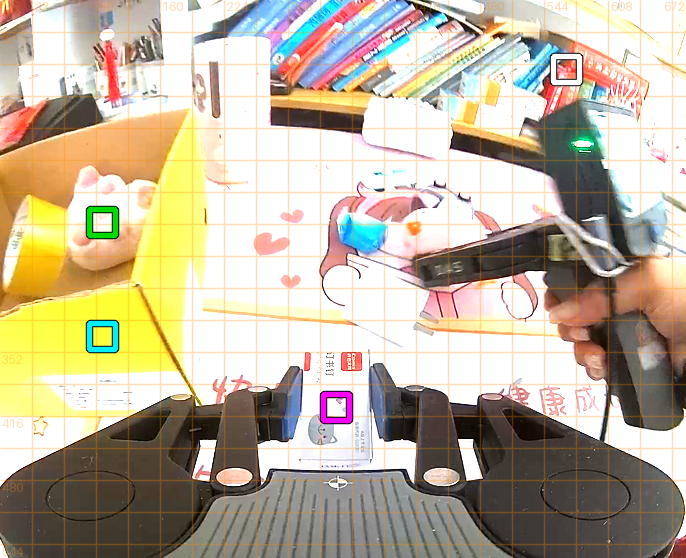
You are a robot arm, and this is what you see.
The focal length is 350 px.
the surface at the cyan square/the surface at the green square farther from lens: surface at the green square
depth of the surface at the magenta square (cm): 12.6
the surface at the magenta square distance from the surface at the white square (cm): 70.4
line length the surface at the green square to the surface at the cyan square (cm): 15.2
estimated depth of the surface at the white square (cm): 47.6
